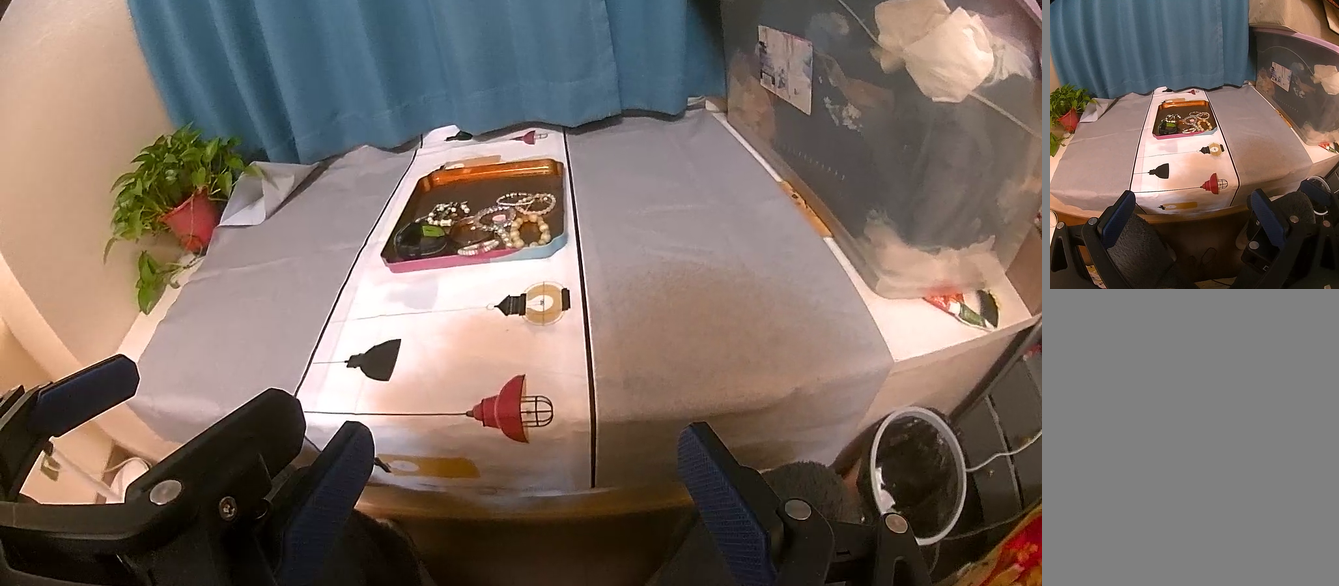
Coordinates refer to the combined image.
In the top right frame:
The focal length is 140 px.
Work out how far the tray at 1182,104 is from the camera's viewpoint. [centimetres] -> 68.8
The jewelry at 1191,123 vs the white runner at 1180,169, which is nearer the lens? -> white runner
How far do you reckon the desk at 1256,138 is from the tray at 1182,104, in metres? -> 0.399
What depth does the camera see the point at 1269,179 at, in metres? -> 0.377
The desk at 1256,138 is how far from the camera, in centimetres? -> 49.4
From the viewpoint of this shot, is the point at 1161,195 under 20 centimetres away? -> no
